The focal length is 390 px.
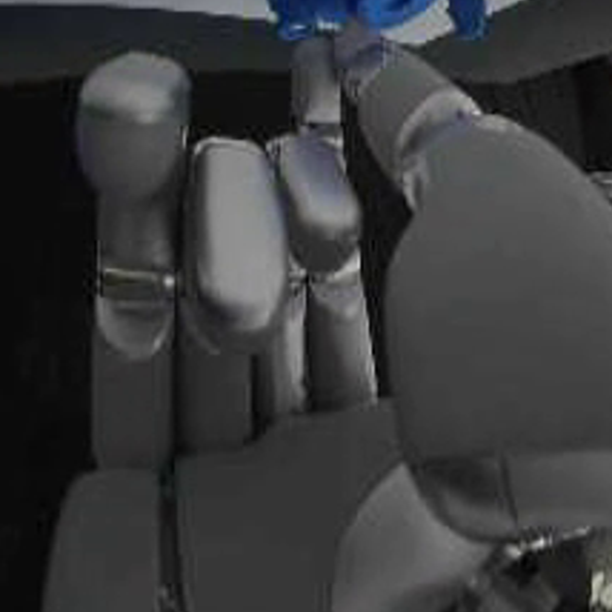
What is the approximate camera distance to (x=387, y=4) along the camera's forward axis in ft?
0.366

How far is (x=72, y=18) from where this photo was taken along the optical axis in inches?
5.12

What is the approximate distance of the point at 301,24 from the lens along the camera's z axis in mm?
129

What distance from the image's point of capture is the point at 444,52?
0.310 m

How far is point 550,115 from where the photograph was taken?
161.9 centimetres
